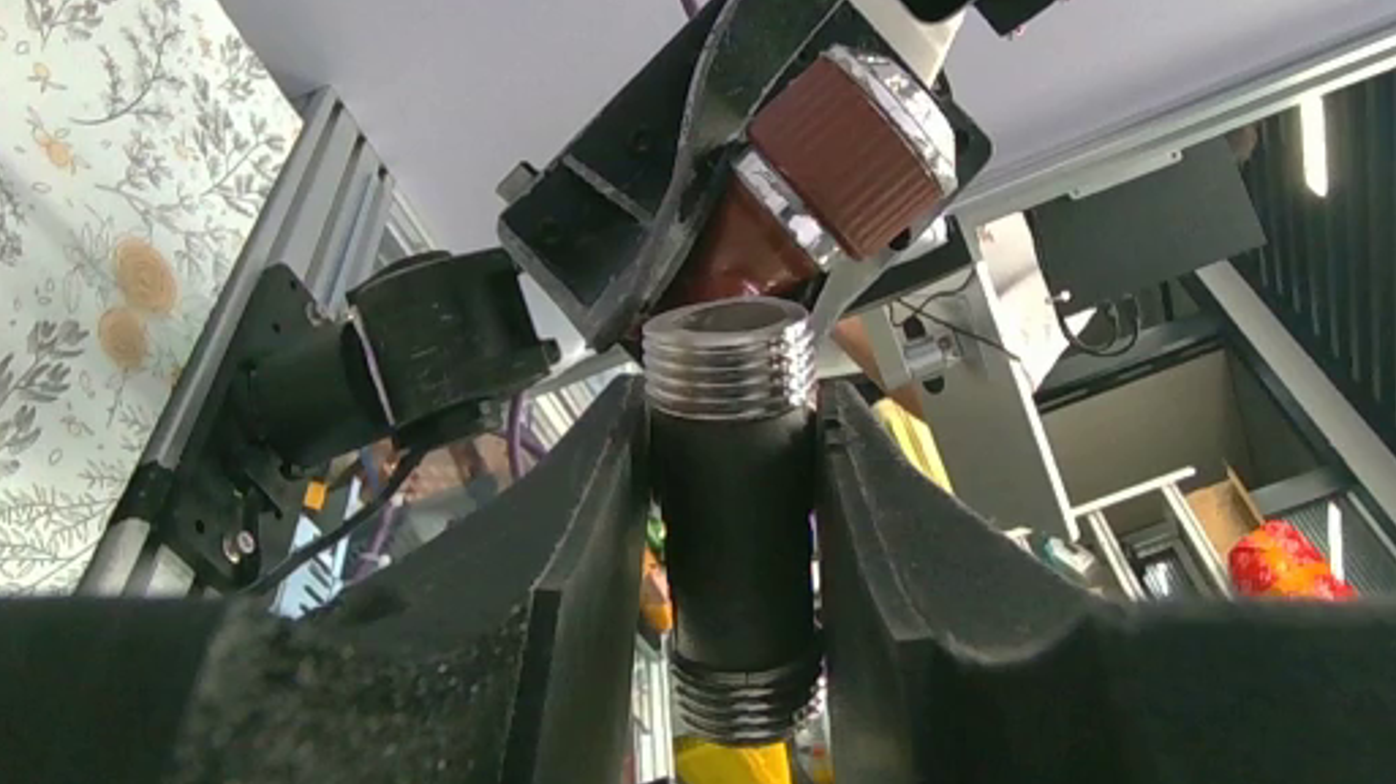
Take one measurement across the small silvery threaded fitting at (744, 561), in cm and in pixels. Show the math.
Physical size ≈ 5.4 cm
Edges: (723, 300), (760, 745)
Apparent size = √((760 − 723)² + (745 − 300)²) = 447 px
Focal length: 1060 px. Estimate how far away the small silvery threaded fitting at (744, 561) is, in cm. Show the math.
Depth = focal length × physical size ÷ apparent size = 1060 × 5.4 ÷ 447 = 12.8 cm
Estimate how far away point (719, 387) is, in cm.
12.0
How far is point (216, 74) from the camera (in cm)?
62.6
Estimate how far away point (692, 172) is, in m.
0.207
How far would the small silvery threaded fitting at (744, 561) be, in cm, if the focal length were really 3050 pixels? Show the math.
Depth = focal length × physical size ÷ apparent size = 3050 × 5.4 ÷ 447 = 36.8 cm
